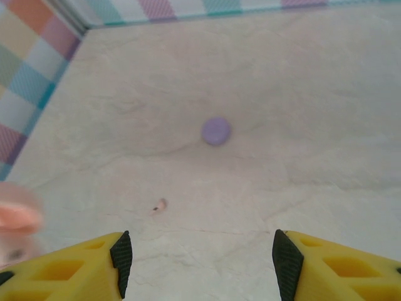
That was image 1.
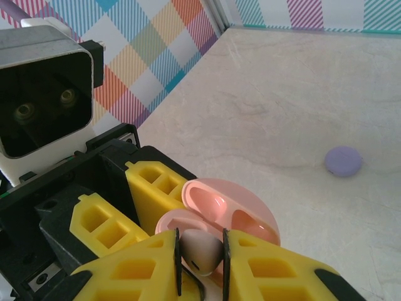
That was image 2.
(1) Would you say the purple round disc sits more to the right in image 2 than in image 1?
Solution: yes
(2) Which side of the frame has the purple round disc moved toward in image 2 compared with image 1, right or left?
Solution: right
